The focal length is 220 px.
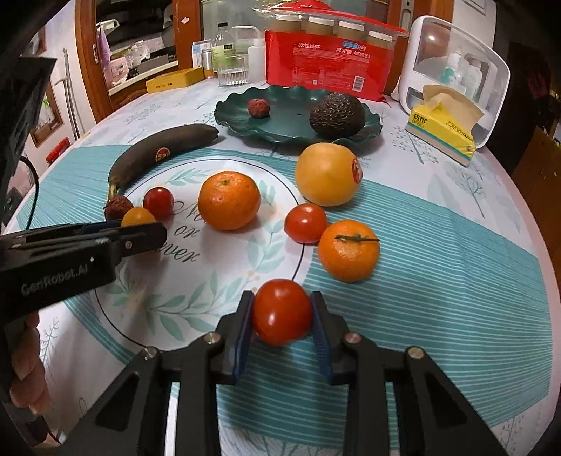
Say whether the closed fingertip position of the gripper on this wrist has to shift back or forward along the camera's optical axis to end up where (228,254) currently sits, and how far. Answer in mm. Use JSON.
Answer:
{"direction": "forward", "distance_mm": 19}

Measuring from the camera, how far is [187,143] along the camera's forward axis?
0.709 feet

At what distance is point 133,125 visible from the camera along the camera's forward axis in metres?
0.306

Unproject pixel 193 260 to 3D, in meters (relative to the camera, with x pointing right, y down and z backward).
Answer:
(-0.063, 0.013, -0.144)

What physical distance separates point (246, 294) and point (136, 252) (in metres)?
0.073

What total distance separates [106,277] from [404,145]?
0.364 metres

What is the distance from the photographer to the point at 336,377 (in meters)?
0.066

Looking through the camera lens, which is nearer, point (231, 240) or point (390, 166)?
point (231, 240)

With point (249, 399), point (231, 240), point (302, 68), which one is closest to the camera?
point (249, 399)

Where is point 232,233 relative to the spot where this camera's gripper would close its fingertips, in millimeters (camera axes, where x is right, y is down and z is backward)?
(-38, -43, -30)

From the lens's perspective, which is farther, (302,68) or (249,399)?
(302,68)

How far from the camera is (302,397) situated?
95 millimetres

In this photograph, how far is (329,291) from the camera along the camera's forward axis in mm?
134

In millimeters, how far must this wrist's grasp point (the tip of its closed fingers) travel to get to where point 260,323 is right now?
30

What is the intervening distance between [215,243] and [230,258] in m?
0.018

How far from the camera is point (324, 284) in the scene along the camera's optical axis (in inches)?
5.39

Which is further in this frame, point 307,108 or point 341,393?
point 307,108

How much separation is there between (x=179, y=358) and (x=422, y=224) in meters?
0.212

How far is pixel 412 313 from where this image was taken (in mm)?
124

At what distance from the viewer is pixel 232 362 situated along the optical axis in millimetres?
70

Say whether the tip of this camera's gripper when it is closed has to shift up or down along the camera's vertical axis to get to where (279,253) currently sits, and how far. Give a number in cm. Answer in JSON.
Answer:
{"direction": "up", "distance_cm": 2.8}

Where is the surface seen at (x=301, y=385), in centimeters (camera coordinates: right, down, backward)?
(1.1, 8.0, -10.0)

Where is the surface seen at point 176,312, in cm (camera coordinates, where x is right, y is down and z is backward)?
(-6.8, 4.6, -12.1)

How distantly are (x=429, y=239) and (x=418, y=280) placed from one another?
0.050m

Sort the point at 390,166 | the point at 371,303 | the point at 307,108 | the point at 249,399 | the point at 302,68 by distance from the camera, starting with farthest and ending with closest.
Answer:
1. the point at 302,68
2. the point at 307,108
3. the point at 390,166
4. the point at 371,303
5. the point at 249,399

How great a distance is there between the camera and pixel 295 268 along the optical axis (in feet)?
0.471

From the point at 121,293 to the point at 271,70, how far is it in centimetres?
51.4
